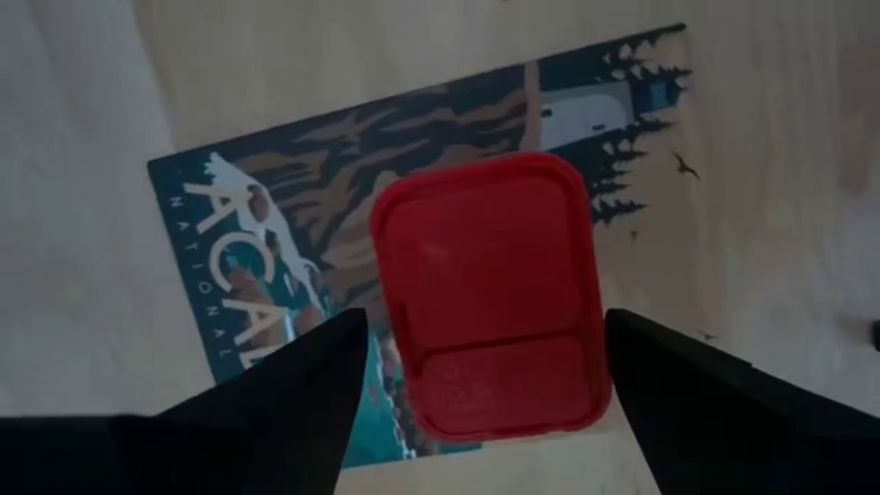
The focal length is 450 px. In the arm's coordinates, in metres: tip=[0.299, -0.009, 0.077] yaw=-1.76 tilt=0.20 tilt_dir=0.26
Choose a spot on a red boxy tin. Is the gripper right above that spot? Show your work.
Red boxy tin: pixel (491, 292)
Where the gripper would land: (487, 326)
Offset right in the picture ≈ 0.001 m
Offset up in the picture ≈ 0.010 m
Picture right, in the arm's axes = (cos(yaw), sin(yaw)) = (cos(-1.76), sin(-1.76)) = (-0.188, -0.982)
Picture up, in the arm's axes = (-sin(yaw), cos(yaw)) = (0.982, -0.188)
Move = offset right × picture right + offset up × picture up = 0.001 × (-0.188, -0.982) + 0.010 × (0.982, -0.188) = (0.010, -0.003) m
Goal = tip + move = (0.299, -0.009) + (0.010, -0.003) = (0.309, -0.012) m
Length of the move = √(0.010² + (-0.003)²) = 0.010 m
Lined up (within 0.02 m)? 0.010 < 0.02, so yes
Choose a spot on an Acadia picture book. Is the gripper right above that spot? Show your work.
Acadia picture book: pixel (261, 261)
Where the gripper would land: (487, 326)
Offset right in the picture ≈ -0.094 m
Offset up in the picture ≈ -0.002 m
Picture right, in the arm's axes = (cos(yaw), sin(yaw)) = (cos(-1.76), sin(-1.76)) = (-0.188, -0.982)
Picture up, in the arm's axes = (-sin(yaw), cos(yaw)) = (0.982, -0.188)
Move = offset right × picture right + offset up × picture up = -0.094 × (-0.188, -0.982) + (-0.002) × (0.982, -0.188) = (0.016, 0.093) m
Goal = tip + move = (0.299, -0.009) + (0.016, 0.093) = (0.315, 0.084) m
Length of the move = √(0.016² + 0.093²) = 0.094 m
Lined up (within 0.02 m)? 0.094 ≥ 0.02, so no
